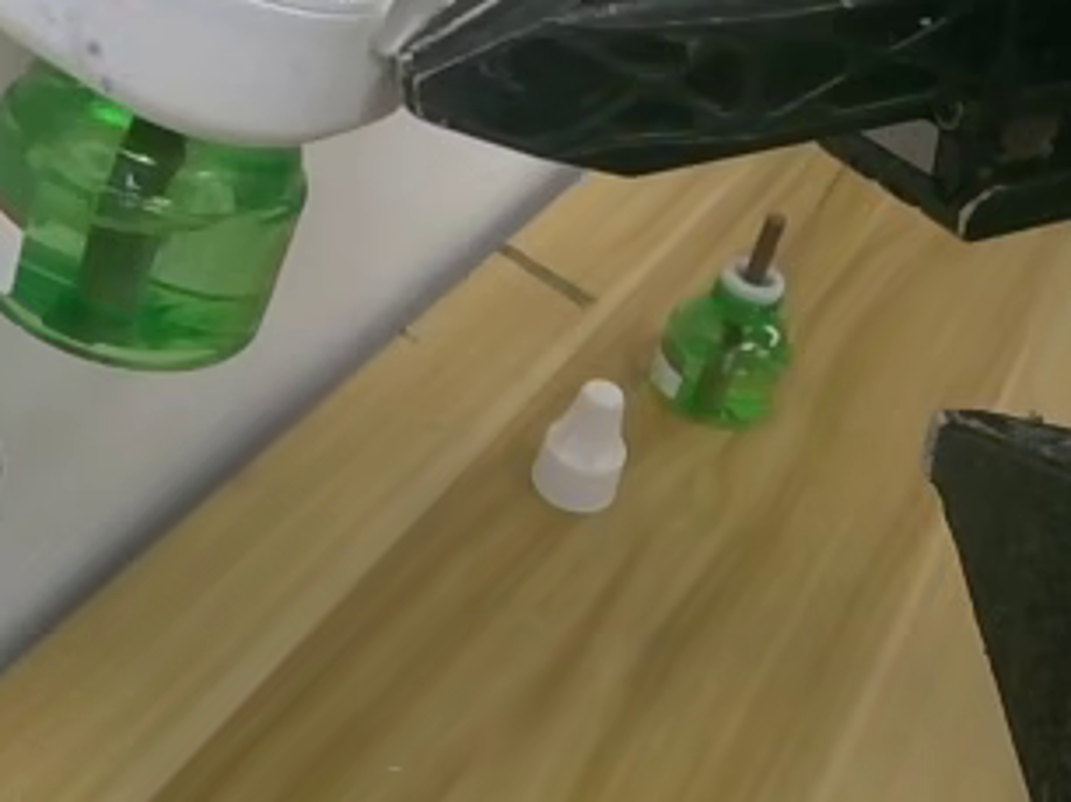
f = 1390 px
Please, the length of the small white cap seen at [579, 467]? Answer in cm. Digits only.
4.5
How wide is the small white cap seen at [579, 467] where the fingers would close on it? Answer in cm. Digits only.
2.6
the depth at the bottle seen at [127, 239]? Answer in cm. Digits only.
17.4
